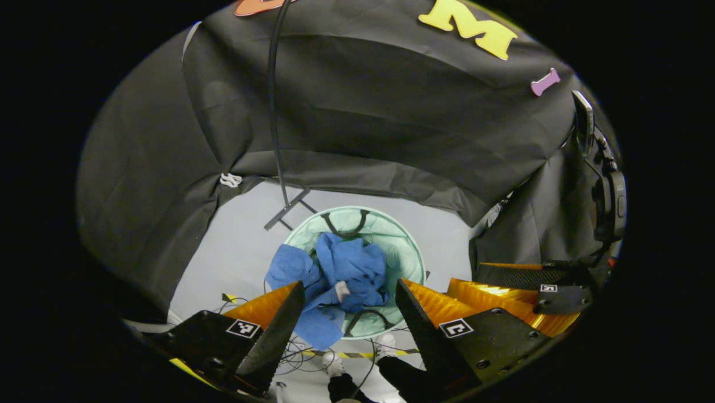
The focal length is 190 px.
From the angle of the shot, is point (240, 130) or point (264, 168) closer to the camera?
point (240, 130)

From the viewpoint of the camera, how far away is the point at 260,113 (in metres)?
0.561

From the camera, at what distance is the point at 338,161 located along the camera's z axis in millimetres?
844

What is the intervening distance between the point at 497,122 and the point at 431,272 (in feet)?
2.688

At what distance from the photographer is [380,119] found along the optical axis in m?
0.609

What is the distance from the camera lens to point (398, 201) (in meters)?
1.000

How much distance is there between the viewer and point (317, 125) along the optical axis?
25.41 inches

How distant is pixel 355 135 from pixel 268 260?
0.681 m

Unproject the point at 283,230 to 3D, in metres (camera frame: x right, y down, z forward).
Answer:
(-0.331, 0.146, 0.776)

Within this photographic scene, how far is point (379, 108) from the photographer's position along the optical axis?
563 mm

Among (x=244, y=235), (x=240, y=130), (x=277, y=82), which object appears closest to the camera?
(x=277, y=82)

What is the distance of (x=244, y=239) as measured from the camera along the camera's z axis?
2.299ft

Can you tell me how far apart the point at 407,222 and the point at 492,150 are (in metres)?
0.586

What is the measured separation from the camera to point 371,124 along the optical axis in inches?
24.82

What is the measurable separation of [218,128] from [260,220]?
509 mm

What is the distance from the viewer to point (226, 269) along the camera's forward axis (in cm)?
59.6

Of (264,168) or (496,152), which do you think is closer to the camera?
(496,152)

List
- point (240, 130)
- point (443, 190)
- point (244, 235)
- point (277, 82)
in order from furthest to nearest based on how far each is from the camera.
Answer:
point (443, 190) → point (244, 235) → point (240, 130) → point (277, 82)

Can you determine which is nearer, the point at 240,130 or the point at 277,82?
the point at 277,82

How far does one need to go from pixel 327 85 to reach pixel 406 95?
264 mm

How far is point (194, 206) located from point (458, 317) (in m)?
0.982

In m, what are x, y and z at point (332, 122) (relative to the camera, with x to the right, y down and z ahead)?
(-0.090, -0.339, 0.631)

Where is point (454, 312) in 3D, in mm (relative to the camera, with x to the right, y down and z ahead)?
(61, 77, 82)
